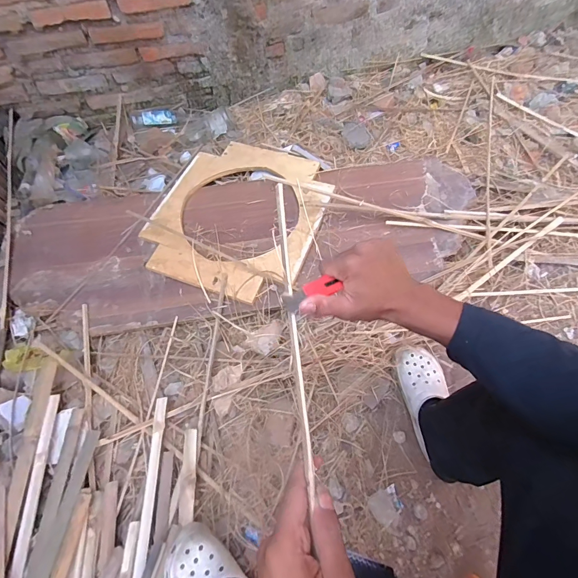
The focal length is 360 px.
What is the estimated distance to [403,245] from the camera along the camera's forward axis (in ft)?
3.081

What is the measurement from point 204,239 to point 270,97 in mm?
670

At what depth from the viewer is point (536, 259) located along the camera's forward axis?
36.59 inches

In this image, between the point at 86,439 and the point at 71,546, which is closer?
the point at 71,546

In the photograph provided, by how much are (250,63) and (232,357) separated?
0.984 m

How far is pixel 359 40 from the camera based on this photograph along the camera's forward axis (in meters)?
1.240

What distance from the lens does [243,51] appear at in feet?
3.752

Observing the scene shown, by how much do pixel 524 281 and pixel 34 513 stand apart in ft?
3.943

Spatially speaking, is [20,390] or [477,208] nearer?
[20,390]

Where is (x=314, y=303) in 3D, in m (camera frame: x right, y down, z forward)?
(0.025, 0.013, 0.345)

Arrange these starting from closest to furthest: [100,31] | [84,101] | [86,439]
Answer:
[86,439], [100,31], [84,101]

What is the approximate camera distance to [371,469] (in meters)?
0.775

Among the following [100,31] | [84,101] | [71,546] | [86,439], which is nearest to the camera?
[71,546]

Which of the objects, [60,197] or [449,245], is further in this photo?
[60,197]

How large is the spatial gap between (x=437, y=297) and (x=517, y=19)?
1.592 metres

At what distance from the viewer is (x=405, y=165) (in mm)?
1028

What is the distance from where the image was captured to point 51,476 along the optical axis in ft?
2.488

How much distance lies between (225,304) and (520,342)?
652 mm

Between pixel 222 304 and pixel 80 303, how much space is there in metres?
0.359

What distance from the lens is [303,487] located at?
302 millimetres

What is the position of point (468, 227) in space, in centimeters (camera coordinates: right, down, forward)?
(48.2, -16.5, 92.1)

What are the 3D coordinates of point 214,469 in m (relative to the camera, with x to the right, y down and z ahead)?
(-0.151, 0.371, 0.771)

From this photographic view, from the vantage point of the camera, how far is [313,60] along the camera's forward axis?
1.239 meters
